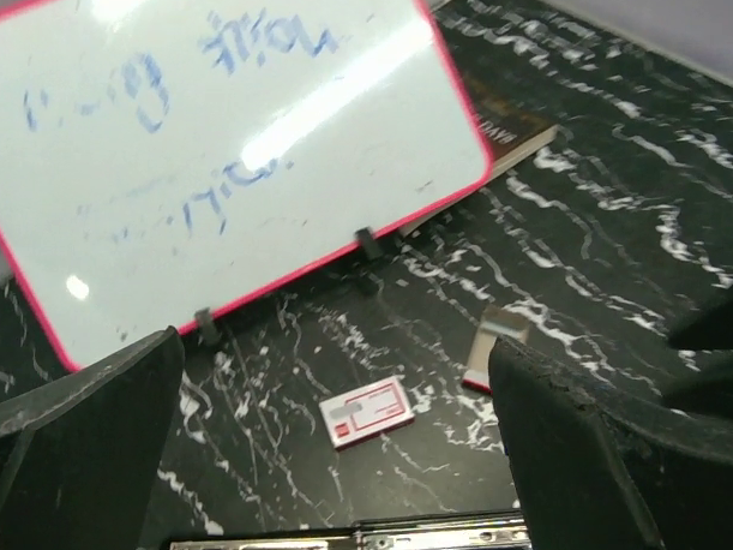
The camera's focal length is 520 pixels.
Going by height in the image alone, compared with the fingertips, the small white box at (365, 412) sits lower.
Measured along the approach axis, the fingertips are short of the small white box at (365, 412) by 4.1 inches.
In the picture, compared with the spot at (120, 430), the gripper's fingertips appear higher.
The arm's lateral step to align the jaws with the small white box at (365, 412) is 0.9 inches right.
